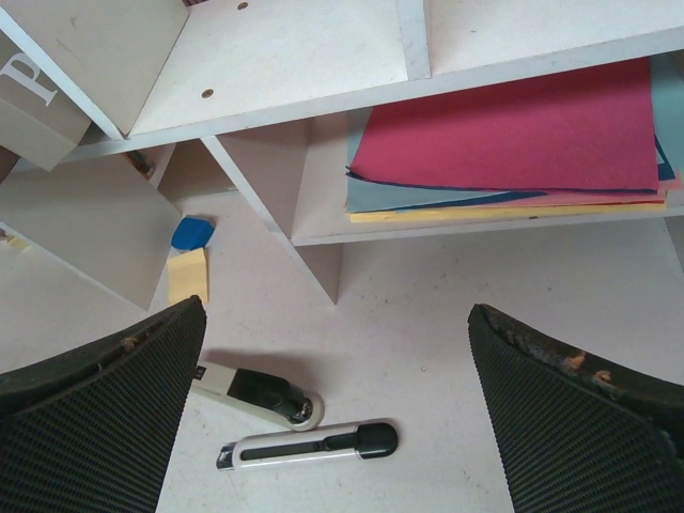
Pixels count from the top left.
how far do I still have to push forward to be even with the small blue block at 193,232 0.290 m.
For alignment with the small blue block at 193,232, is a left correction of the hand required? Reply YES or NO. YES.
